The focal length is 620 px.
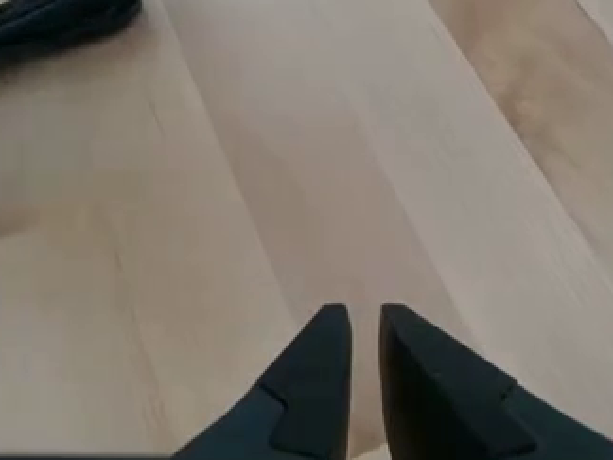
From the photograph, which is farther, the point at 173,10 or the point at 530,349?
the point at 173,10

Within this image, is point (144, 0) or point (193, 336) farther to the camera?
point (144, 0)

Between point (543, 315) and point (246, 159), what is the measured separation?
0.113 metres

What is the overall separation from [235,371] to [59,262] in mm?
76

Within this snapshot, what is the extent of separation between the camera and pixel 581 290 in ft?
0.627

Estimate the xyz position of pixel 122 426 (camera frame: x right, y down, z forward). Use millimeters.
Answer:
(-57, 61, 189)

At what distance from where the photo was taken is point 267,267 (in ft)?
0.674

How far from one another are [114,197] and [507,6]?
0.166 meters

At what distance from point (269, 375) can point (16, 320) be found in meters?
0.160

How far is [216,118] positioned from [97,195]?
0.053m

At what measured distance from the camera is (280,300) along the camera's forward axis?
0.657ft

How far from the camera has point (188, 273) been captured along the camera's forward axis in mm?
208

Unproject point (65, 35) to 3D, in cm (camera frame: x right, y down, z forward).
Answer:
(-9.9, -8.0, 25.1)

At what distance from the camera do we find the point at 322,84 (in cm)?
23.3

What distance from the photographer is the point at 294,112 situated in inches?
9.04

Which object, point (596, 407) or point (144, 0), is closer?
point (596, 407)

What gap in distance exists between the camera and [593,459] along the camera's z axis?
0.194ft

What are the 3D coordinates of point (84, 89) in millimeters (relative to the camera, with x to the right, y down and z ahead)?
(-89, -56, 245)

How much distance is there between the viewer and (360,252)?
20.4cm

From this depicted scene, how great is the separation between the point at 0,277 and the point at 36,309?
0.020m

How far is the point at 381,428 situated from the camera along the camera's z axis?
0.593 ft
